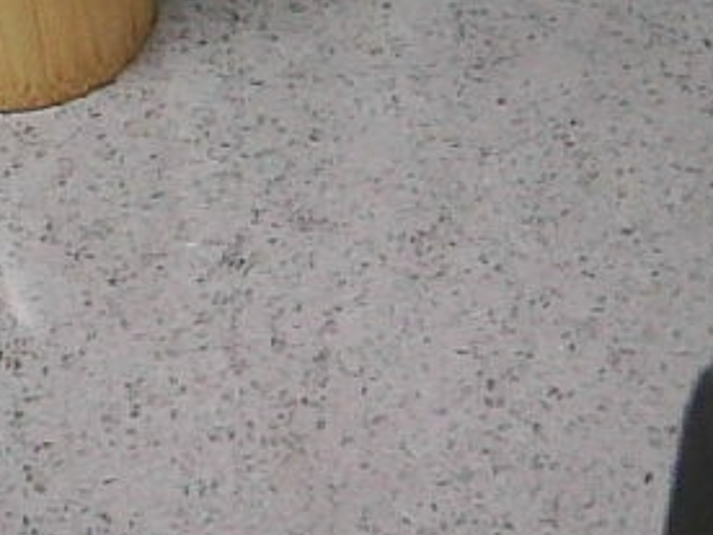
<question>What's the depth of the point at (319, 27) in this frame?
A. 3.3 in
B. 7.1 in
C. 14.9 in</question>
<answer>C. 14.9 in</answer>
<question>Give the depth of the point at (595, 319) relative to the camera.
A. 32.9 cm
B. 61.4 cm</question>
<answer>A. 32.9 cm</answer>
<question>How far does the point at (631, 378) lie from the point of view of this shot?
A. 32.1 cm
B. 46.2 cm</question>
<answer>A. 32.1 cm</answer>
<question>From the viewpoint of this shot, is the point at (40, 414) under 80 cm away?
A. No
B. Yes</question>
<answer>B. Yes</answer>
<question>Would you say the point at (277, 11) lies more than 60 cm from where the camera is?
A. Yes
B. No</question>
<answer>B. No</answer>
